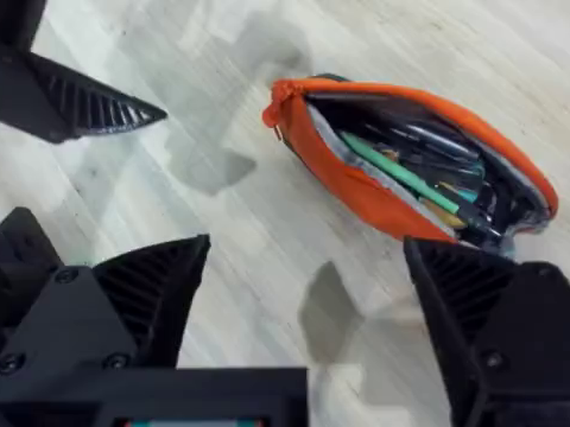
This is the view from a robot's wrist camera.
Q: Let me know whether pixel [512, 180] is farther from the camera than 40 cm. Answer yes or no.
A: no
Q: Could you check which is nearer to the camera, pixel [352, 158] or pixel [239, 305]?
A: pixel [352, 158]
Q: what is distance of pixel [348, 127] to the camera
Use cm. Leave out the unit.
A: 35.5
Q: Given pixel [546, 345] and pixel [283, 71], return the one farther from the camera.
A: pixel [283, 71]
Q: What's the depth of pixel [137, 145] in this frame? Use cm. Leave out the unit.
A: 47.4
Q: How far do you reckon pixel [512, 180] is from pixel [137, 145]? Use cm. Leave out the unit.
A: 36.8
